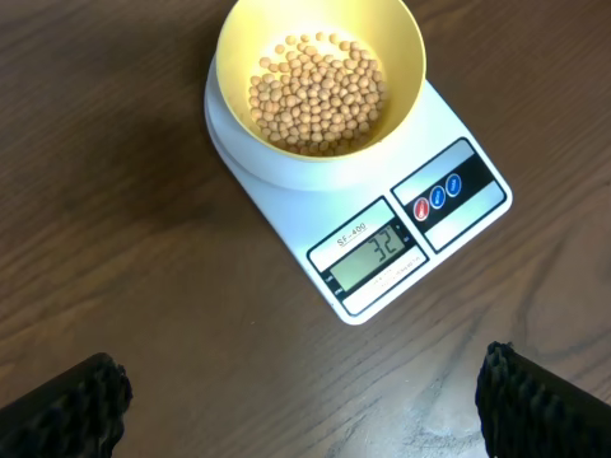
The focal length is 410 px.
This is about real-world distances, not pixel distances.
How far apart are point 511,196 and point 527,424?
0.246 metres

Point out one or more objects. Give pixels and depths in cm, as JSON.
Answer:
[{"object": "white scale", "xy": [402, 242], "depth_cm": 28.5}, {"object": "pale yellow bowl", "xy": [320, 76], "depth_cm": 27.3}]

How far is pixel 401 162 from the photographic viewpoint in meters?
0.289

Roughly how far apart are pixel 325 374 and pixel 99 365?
22.2 cm

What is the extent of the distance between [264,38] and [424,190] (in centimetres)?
14.6

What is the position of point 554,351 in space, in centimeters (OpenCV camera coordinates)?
(17.8, 8.8, 29.4)

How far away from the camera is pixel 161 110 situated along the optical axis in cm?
31.5

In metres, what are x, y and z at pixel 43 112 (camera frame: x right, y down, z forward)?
(-0.201, -0.089, 0.314)

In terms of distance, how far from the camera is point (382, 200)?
28.5 cm

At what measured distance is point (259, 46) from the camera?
0.262 metres

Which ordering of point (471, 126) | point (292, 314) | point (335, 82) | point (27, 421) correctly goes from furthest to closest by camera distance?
1. point (471, 126)
2. point (292, 314)
3. point (335, 82)
4. point (27, 421)

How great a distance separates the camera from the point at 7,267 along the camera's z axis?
0.969 ft

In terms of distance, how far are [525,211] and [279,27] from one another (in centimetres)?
21.9

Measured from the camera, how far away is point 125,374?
28.1 cm

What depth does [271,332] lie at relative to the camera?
29.2cm

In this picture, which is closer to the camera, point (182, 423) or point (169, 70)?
point (182, 423)

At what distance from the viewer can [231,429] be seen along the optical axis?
0.282 meters

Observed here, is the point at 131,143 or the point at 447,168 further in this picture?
the point at 131,143
